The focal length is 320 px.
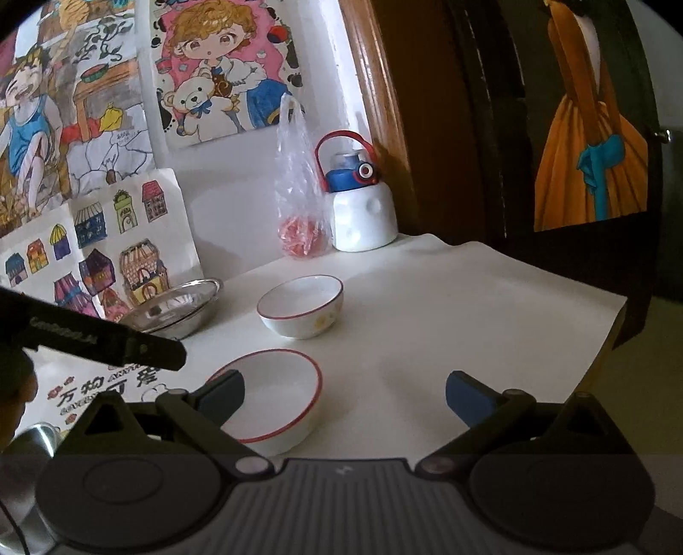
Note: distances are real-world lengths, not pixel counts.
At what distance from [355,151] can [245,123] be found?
0.198m

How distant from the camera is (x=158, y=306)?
416 mm

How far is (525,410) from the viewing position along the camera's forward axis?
0.240 feet

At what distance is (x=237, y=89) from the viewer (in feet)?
1.406

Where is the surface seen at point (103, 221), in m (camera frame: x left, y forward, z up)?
(0.378, 0.376, 0.116)

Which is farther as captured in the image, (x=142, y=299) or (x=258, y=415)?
(x=142, y=299)

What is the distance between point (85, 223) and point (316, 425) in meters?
0.462

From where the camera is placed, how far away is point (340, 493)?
4.8 centimetres

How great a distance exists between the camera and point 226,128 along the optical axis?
443mm

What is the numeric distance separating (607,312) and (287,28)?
660 mm

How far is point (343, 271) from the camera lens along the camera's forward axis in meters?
0.433

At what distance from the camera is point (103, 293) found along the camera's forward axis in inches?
15.72

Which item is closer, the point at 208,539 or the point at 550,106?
the point at 208,539

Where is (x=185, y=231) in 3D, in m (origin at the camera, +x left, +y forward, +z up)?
(0.259, 0.457, 0.105)

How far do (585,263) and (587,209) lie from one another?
0.163 metres

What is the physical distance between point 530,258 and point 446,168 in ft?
1.099

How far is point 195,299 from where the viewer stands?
41.7cm

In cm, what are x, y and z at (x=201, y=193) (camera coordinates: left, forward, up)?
(23.4, 45.6, 16.8)

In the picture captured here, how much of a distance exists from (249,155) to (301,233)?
0.169 meters

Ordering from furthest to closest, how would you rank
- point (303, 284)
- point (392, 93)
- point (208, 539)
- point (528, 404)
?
point (392, 93) > point (303, 284) > point (528, 404) > point (208, 539)

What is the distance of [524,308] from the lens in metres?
0.260

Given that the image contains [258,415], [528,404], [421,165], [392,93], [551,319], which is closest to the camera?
[528,404]

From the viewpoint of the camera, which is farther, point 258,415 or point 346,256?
point 346,256
